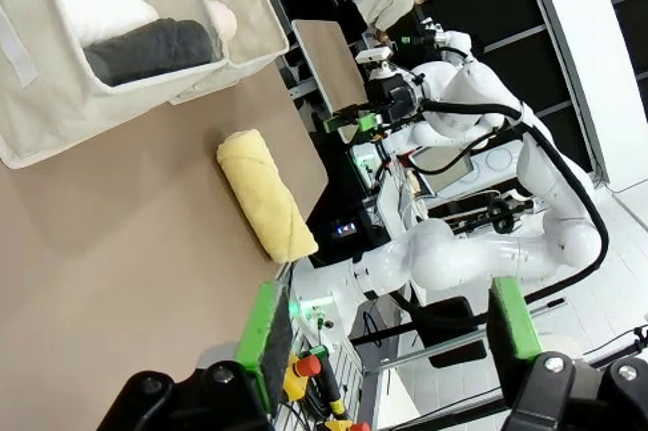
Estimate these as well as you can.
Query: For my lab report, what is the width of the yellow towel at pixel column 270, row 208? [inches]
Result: About 2.9 in across.
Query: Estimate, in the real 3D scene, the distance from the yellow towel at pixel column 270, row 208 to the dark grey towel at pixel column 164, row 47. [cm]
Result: 32.0 cm or so.
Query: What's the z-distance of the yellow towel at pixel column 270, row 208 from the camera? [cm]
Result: Looks like 71.5 cm.
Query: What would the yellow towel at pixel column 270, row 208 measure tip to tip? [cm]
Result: I'd guess 21.4 cm.
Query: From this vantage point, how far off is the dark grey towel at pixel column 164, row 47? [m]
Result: 0.462 m, roughly.
